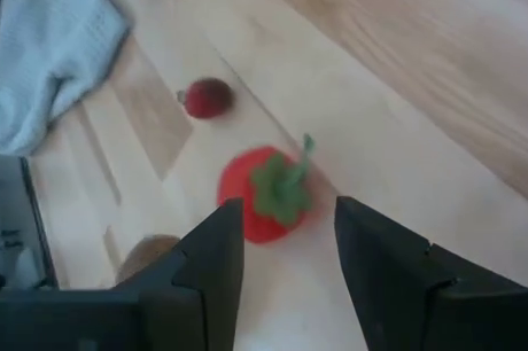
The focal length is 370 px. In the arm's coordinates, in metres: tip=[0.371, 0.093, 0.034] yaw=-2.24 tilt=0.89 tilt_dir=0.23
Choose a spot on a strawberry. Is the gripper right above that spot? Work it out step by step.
Strawberry: at (265, 196)
Where the gripper would land: (368, 209)
Error right in the image ~ -0.023 m
Error up in the image ~ 0.005 m
Image right, in the arm's axes = (cos(yaw), sin(yaw)) = (cos(-2.24), sin(-2.24)) = (-0.620, -0.784)
Image up, in the arm's axes = (-sin(yaw), cos(yaw)) = (0.784, -0.620)
Move = error right * image right + error up * image up = -0.023 * (-0.620, -0.784) + 0.005 * (0.784, -0.620) = (0.018, 0.015) m
Target = tip + move = (0.371, 0.093) + (0.018, 0.015) = (0.389, 0.108) m
Length of the move = sqrt(0.018**2 + 0.015**2) = 0.023 m
Lined up (within 0.02 m)? 0.023 >= 0.02, so no
